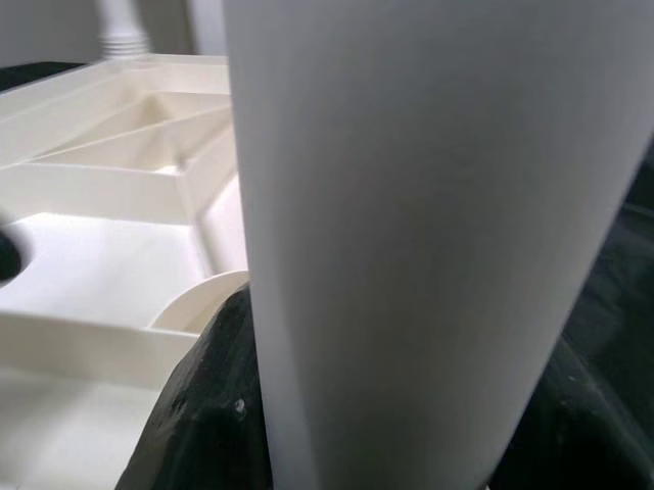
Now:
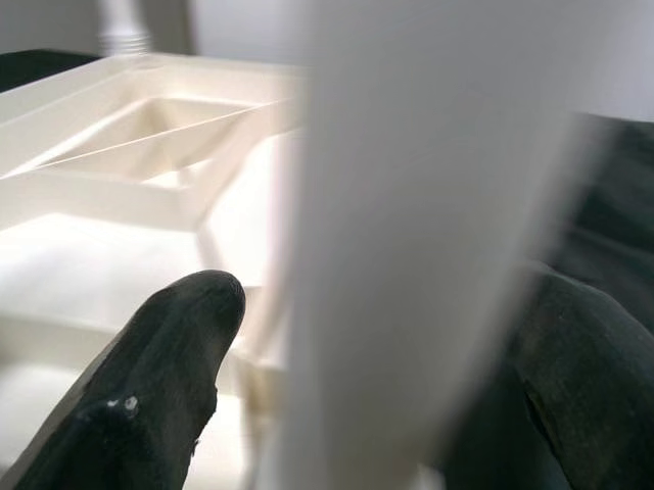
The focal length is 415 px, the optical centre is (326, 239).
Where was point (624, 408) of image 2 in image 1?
on the gripper
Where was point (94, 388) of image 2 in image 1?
on the gripper
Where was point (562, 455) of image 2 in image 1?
on the gripper
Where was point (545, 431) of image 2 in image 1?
on the gripper
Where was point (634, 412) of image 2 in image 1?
on the gripper
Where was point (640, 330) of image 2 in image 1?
on the gripper
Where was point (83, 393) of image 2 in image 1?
on the gripper
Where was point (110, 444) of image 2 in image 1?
on the gripper
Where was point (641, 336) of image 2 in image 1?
on the gripper
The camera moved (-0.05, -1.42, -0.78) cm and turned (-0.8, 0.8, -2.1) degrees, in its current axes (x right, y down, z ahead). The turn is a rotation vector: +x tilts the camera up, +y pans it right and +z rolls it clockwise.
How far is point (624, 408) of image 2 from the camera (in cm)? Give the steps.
In image 1: it moves with the camera, so can't triangulate
Depth by eye ≈ 6.2 cm
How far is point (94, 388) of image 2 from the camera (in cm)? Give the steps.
In image 1: it moves with the camera, so can't triangulate
Depth by eye ≈ 5.8 cm
